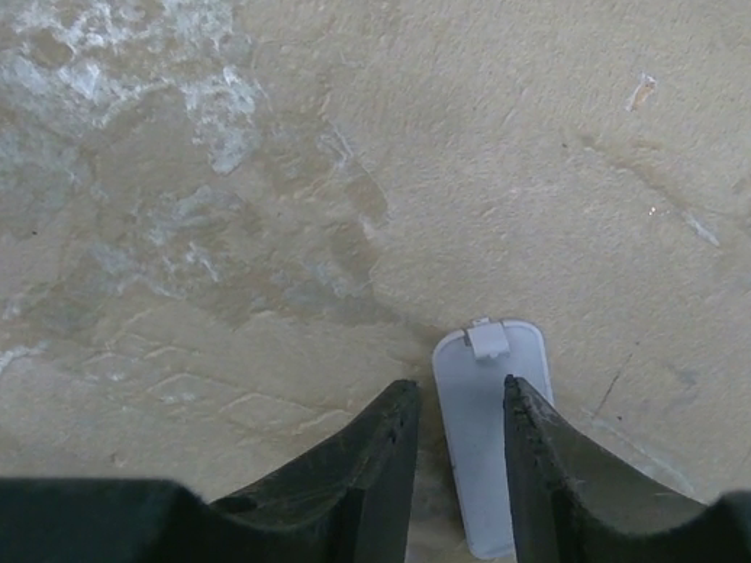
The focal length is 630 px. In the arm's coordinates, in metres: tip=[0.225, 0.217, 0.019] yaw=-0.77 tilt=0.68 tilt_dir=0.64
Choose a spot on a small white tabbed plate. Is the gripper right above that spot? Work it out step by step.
Small white tabbed plate: at (476, 462)
Spot straight below the gripper: (454, 386)
Error right in the picture ≈ 0.005 m
Error up in the picture ≈ -0.020 m
Picture right, in the arm's axes = (cos(yaw), sin(yaw)) = (cos(-0.77), sin(-0.77)) = (0.718, -0.696)
Picture up, in the arm's axes = (-sin(yaw), cos(yaw)) = (0.696, 0.718)
Move = error right · picture right + error up · picture up = 0.005 · (0.718, -0.696) + (-0.020) · (0.696, 0.718) = (-0.010, -0.018) m
New position = tip + move = (0.225, 0.217) + (-0.010, -0.018) = (0.215, 0.199) m
Distance to move = √((-0.010)² + (-0.018)²) = 0.021 m
Lined up (within 0.02 m)? 0.021 ≥ 0.02, so no
